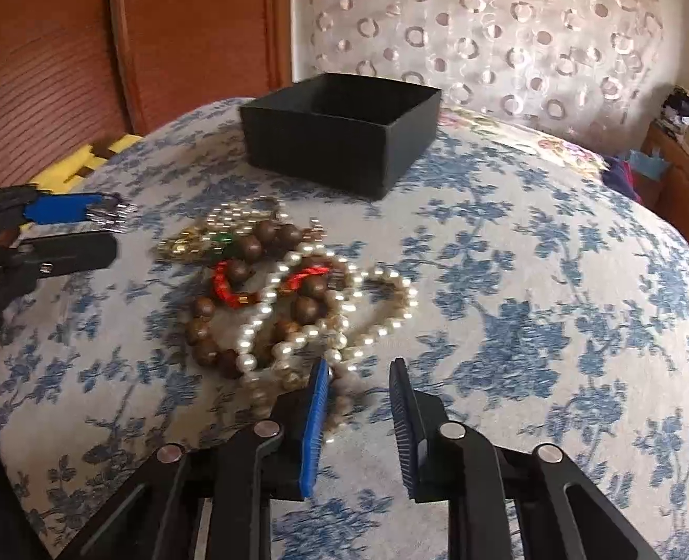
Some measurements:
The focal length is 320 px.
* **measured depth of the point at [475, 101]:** 1699 mm
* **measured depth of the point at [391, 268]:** 175 mm
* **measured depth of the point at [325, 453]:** 111 mm
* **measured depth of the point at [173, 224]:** 210 mm
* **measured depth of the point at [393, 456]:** 109 mm
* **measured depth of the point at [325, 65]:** 1928 mm
